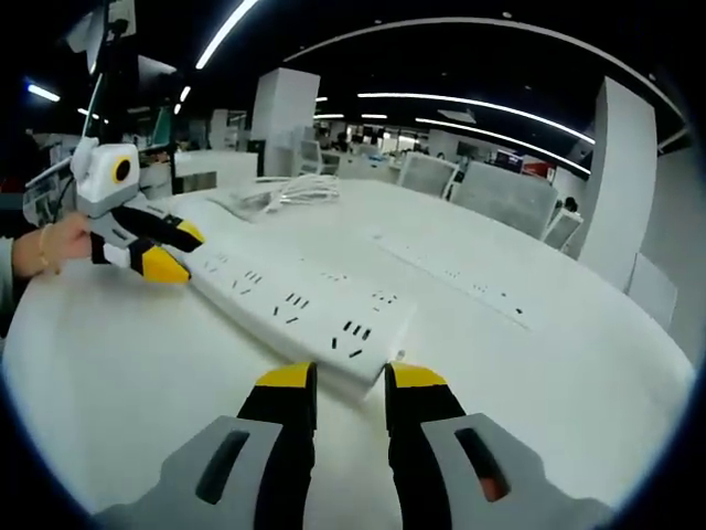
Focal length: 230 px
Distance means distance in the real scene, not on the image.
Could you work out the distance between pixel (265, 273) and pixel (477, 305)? ~21.5 centimetres
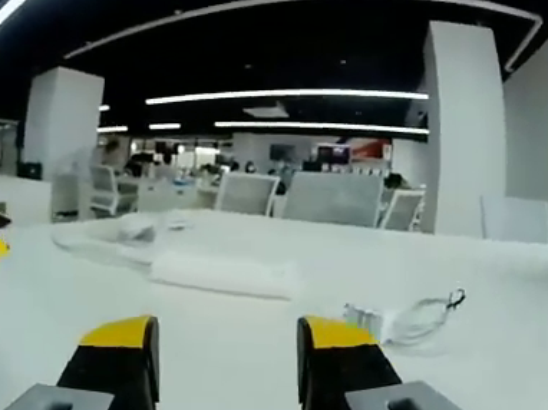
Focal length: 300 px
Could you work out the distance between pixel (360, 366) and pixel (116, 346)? ~7.2 centimetres
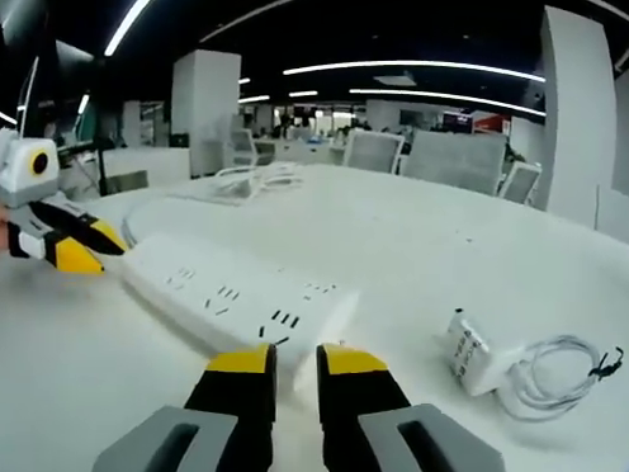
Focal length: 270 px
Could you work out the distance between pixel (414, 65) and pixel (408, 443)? ~505.8 centimetres
